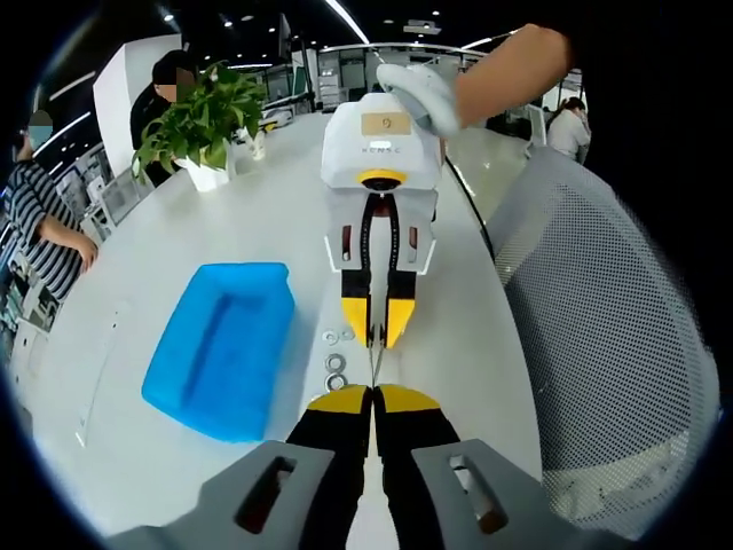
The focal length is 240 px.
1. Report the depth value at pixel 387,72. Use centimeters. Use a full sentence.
Along the camera's viewing axis, pixel 387,72 is 9.9 cm out.
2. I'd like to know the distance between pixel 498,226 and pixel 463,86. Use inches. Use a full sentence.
In the real scene, pixel 498,226 and pixel 463,86 are separated by 8.0 in, point to point.
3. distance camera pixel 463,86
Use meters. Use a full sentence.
Measured from the camera, pixel 463,86 is 0.166 m away.
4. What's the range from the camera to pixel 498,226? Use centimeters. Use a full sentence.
The depth of pixel 498,226 is 30.8 cm.
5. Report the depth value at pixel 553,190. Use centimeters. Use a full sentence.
Relative to the camera, pixel 553,190 sits at a depth of 20.7 cm.
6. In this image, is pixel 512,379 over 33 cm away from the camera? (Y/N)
N
